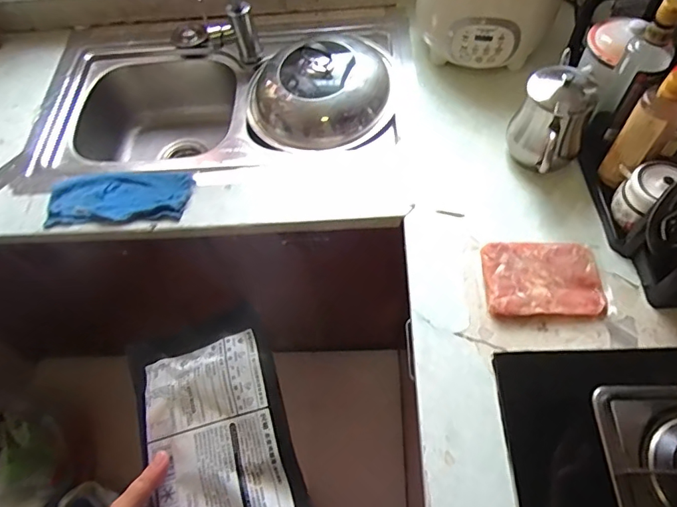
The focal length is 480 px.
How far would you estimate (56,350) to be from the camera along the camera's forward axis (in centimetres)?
136.0

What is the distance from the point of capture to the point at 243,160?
887mm

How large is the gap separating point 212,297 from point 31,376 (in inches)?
23.99

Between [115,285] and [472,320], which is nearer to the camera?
[472,320]

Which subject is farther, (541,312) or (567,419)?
(567,419)

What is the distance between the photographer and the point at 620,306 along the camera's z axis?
678 millimetres

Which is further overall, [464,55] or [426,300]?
[464,55]

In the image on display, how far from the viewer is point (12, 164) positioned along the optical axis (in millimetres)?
861

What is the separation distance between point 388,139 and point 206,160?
0.34 meters

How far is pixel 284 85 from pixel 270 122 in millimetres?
81

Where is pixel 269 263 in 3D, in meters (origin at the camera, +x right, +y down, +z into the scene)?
(-0.181, 0.027, 1.251)

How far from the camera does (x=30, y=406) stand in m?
1.24

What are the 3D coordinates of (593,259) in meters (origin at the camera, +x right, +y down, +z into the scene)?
(0.377, 0.009, 0.706)

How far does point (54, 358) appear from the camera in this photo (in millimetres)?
1388

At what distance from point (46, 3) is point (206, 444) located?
0.99m

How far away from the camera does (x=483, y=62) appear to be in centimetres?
88.8

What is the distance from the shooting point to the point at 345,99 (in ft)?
2.93

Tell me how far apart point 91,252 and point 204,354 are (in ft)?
2.22

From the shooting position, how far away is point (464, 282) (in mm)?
716

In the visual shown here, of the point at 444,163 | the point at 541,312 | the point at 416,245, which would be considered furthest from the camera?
the point at 444,163

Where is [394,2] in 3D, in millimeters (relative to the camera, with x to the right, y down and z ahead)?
(126, -559, 1066)

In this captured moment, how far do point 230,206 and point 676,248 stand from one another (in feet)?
2.17

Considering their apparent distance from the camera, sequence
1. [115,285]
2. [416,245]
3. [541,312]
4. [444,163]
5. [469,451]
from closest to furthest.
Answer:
[469,451]
[541,312]
[416,245]
[444,163]
[115,285]
